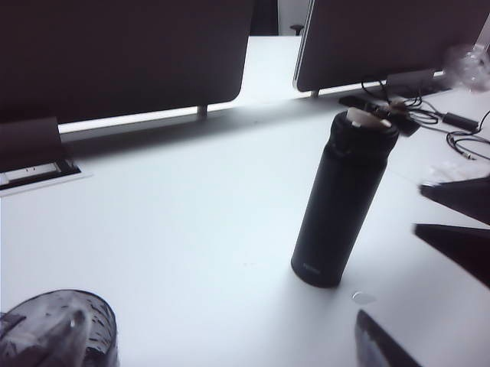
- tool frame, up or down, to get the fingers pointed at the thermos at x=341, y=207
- Down
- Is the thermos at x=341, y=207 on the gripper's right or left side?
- Right
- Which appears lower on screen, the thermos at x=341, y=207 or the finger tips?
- The finger tips
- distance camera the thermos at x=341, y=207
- 36.4 cm
